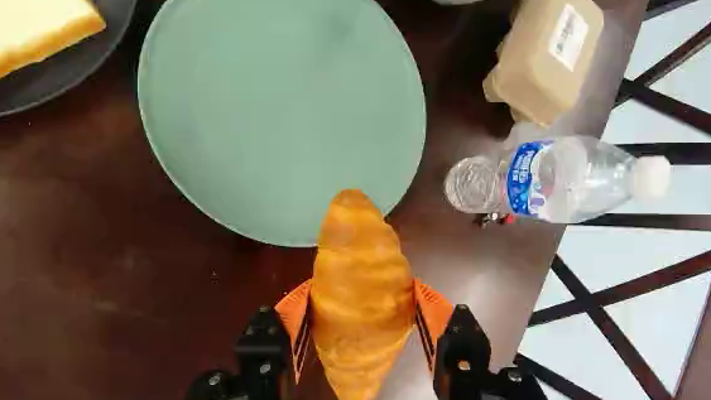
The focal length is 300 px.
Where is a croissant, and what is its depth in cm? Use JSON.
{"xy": [364, 308], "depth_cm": 16.2}
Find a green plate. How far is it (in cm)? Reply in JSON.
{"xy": [282, 94], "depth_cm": 28.2}
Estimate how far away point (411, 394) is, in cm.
35.9
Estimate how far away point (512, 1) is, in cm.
36.6
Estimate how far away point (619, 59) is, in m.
0.43
